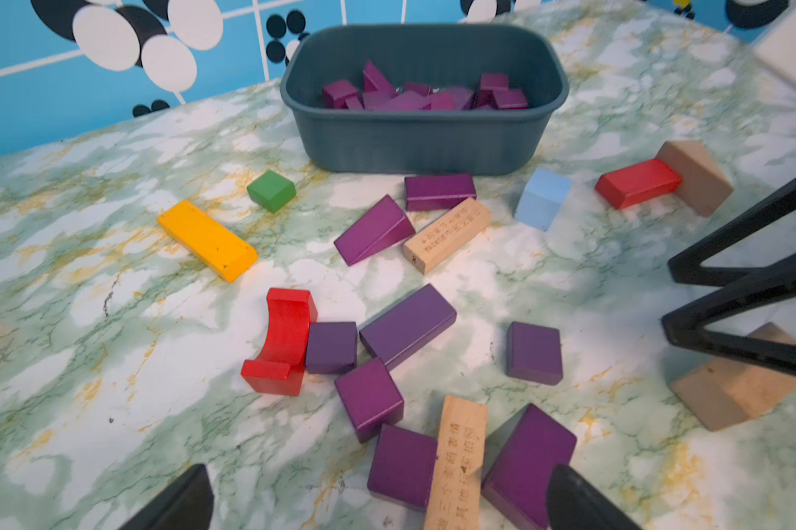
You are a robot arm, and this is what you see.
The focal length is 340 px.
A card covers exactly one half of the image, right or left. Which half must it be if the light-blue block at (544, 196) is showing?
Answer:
left
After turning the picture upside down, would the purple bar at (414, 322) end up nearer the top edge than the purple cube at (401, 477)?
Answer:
no
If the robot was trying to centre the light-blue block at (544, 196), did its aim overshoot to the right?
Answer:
no
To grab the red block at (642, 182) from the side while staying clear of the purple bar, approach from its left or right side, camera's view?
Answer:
right
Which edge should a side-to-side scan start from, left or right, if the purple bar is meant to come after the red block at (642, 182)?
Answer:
right
